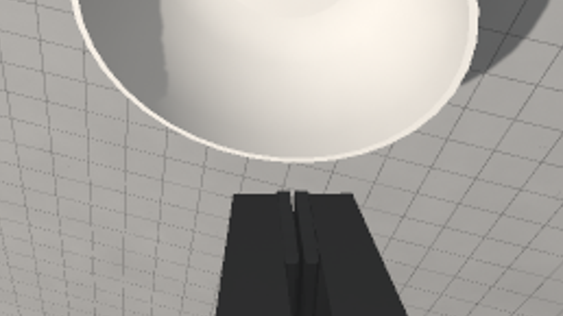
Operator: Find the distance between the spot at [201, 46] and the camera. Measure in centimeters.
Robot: ~31.9 cm
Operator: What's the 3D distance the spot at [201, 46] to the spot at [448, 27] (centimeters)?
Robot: ~11.4 cm
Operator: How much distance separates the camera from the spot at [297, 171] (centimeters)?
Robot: ~40.6 cm
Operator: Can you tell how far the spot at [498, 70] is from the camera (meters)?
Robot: ~0.325 m
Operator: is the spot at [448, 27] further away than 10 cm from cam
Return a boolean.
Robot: true
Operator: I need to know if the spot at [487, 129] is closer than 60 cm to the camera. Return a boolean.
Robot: true
